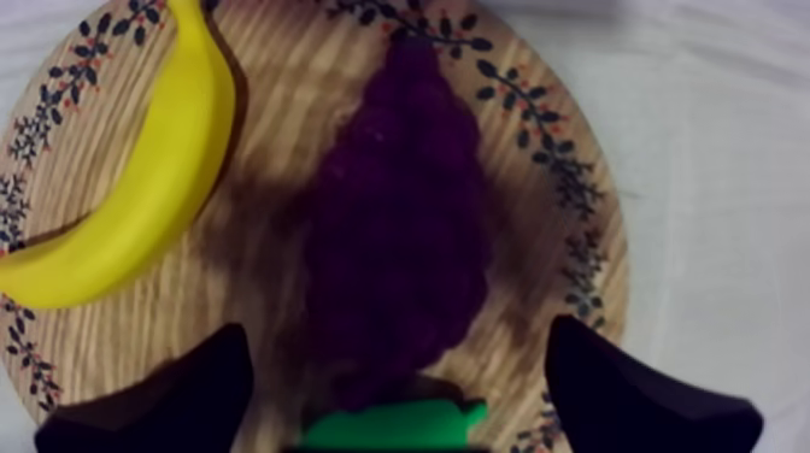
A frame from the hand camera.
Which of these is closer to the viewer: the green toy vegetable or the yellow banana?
The yellow banana
